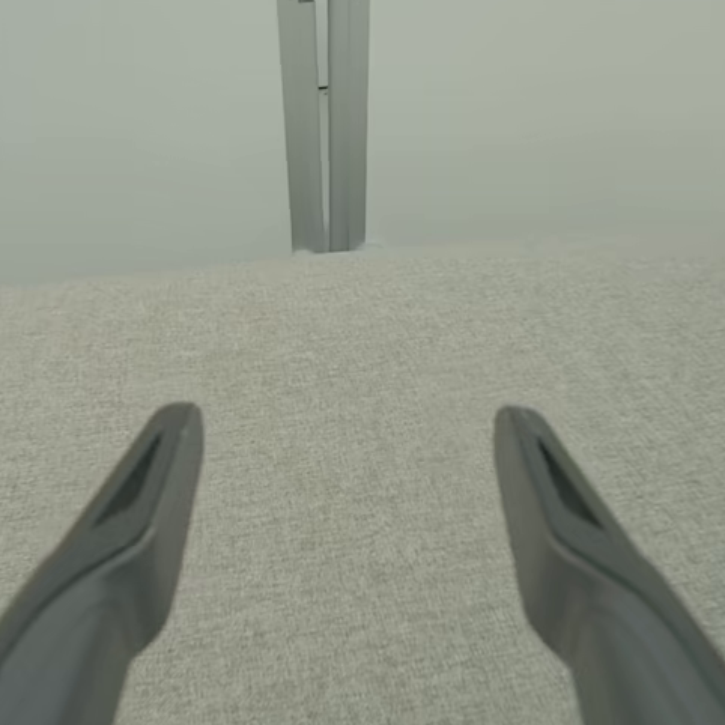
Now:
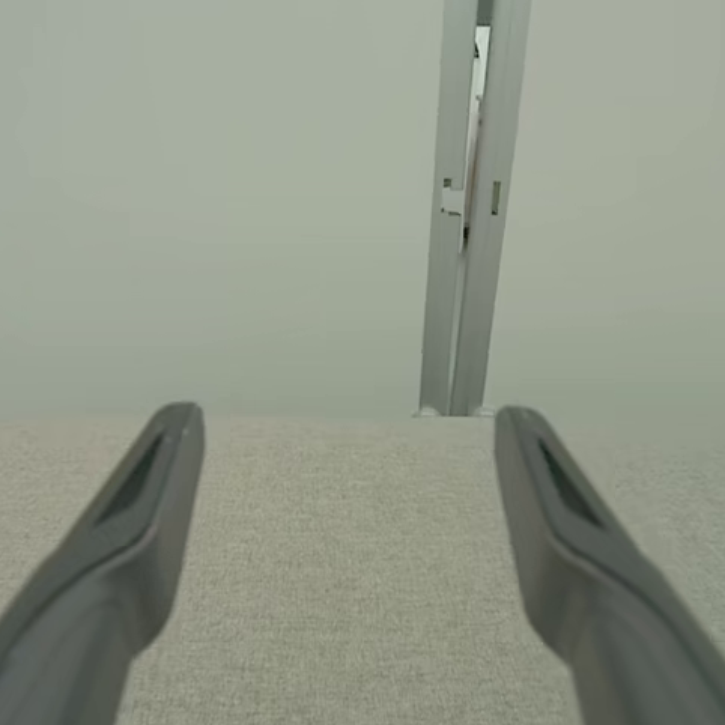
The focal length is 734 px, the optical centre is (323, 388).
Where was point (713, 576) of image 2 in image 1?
[657, 424]
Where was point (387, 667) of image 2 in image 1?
[212, 626]
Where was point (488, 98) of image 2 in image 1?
out of view
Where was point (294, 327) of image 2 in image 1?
[127, 164]
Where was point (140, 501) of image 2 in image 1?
on the gripper
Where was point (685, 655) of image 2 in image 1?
on the gripper
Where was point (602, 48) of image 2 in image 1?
out of view
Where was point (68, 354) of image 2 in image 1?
out of view
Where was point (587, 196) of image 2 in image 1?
out of view
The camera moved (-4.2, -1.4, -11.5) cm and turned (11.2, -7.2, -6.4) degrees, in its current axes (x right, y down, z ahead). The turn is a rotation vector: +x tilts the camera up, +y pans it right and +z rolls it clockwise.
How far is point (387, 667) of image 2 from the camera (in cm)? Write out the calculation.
Same point in image 1: (212, 626)
Lens distortion: small
With the camera's turn undone = (212, 626) rotated by (-11.2, 7.2, 6.4) degrees = (264, 782)
Shift in x = 264 - 387 = -123 px
Pixels from centre = 264 - 323 = -59 px
Depth = (focal length × move right - pixels from centre × move ahead) / shift = (734 × (-4.2) - (-59) × (-11.5)) / (-123) = (-3082.8 - 678.5) / (-123) = -3761.3 / (-123) = 30.6 cm
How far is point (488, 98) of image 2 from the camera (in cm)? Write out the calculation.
Same point in image 1: out of view, so can't triangulate
Estimated depth ≈ 73.5 cm
